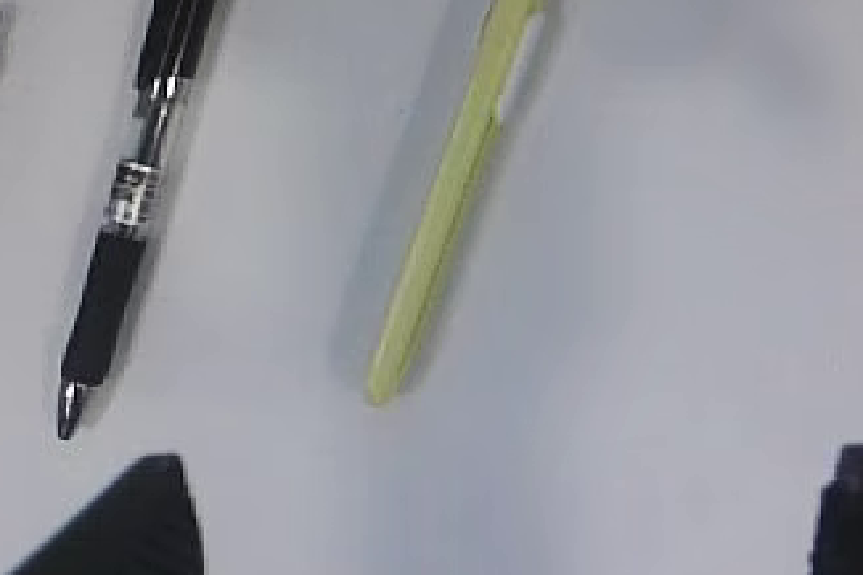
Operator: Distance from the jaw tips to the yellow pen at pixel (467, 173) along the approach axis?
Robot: 0.188 meters
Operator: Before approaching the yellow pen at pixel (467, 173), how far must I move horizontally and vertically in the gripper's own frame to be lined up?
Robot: 0.004 meters left, 0.047 meters down
